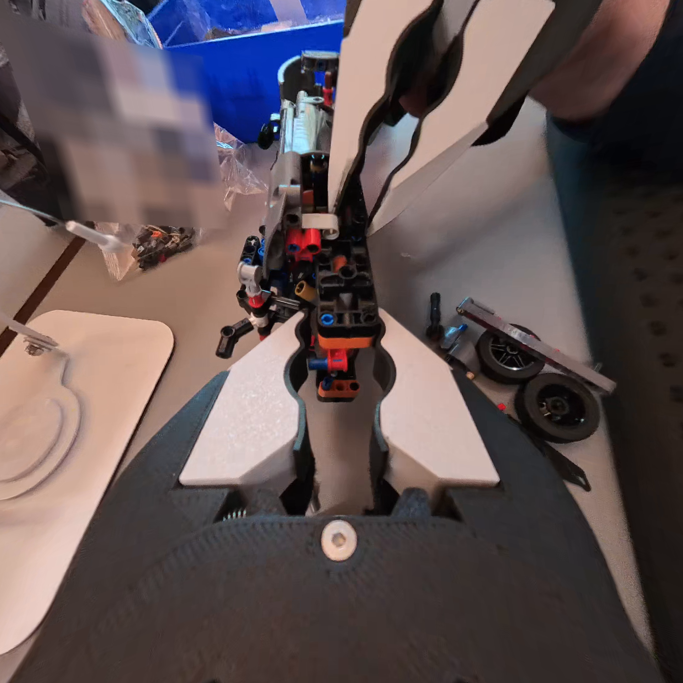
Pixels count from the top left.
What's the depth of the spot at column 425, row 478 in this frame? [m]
0.064 m

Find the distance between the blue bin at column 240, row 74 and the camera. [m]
0.309 m

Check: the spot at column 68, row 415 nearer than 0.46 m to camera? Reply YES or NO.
YES

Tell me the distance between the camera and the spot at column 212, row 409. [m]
0.079 m

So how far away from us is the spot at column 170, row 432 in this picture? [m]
0.073 m

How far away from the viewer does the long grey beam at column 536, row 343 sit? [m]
0.189 m

